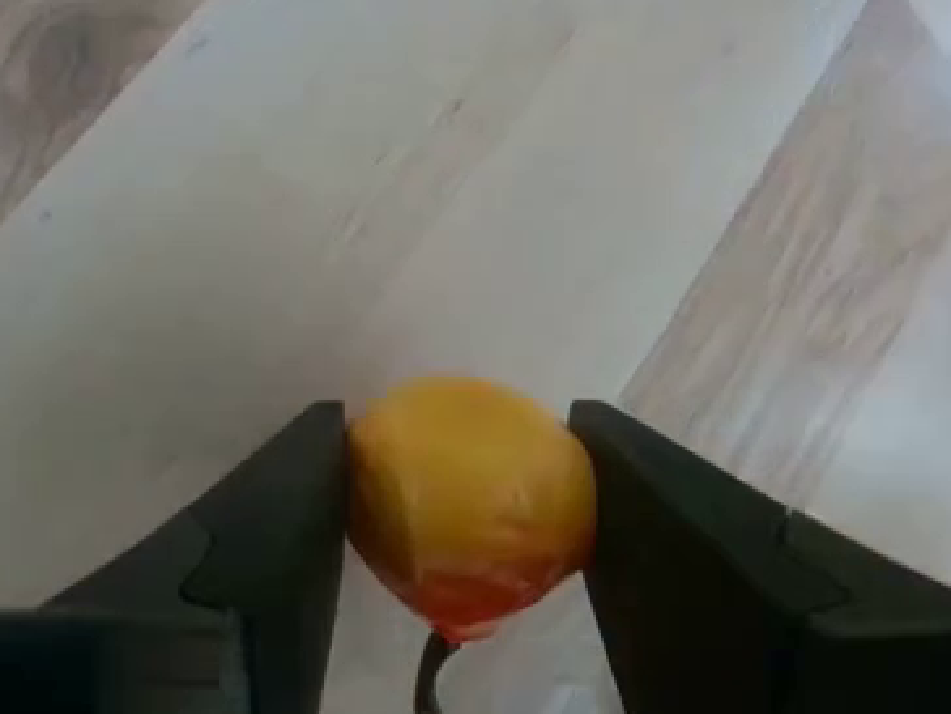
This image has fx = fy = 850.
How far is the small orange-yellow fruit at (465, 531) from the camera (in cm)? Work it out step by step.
Real span ≈ 2.6 cm
Edges: (369, 568), (593, 482)
Apparent span = √((593 − 369)² + (568 − 482)²) = 240 px
Distance from the camera = focal length × real span / apparent span = 850 × 2.6 / 240 = 9.2 cm
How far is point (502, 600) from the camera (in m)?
0.090
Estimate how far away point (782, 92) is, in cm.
15.4
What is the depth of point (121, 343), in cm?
10.9
